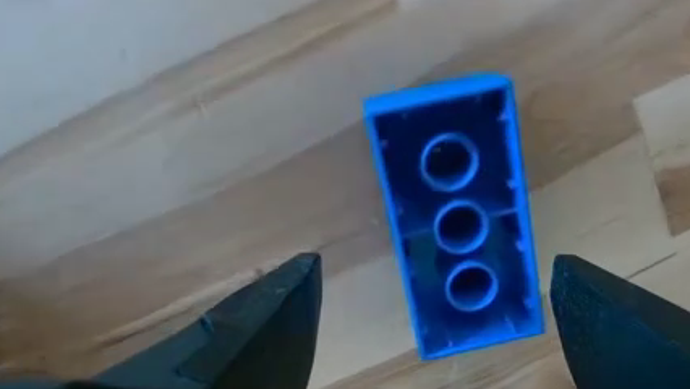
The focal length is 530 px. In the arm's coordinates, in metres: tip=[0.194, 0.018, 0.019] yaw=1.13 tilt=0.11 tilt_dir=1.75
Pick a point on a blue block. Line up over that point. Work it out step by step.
Blue block: pixel (454, 214)
Going straight down, the gripper lands at: (439, 262)
Gap right in the image ≈ 0.004 m
Gap up in the image ≈ 0.011 m
Image right, in the arm's axes = (cos(yaw), sin(yaw)) = (cos(1.13), sin(1.13)) = (0.427, 0.904)
Image up, in the arm's axes = (-sin(yaw), cos(yaw)) = (-0.904, 0.427)
Move = gap right × image right + gap up × image up = 0.004 × (0.427, 0.904) + 0.011 × (-0.904, 0.427) = (-0.008, 0.008) m
Goal = tip + move = (0.194, 0.018) + (-0.008, 0.008) = (0.186, 0.026) m
Distance to move = √((-0.008)² + 0.008²) = 0.011 m
Already lined up (within 0.02 m)? 0.011 < 0.02, so yes
